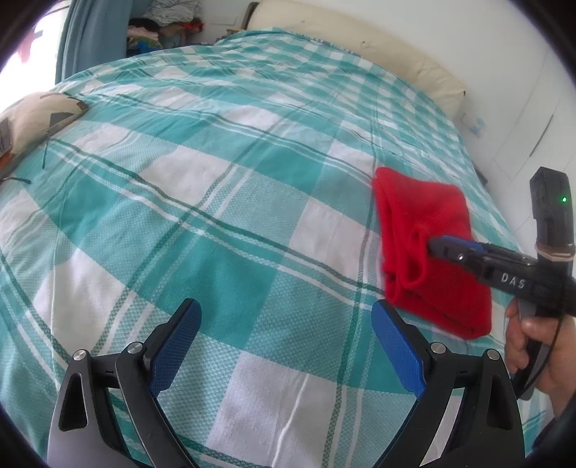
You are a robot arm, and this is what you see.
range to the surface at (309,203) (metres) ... 0.237
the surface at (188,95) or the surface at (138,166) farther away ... surface at (188,95)
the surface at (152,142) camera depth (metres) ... 0.229
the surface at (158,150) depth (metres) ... 0.222
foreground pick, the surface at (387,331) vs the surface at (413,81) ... surface at (387,331)
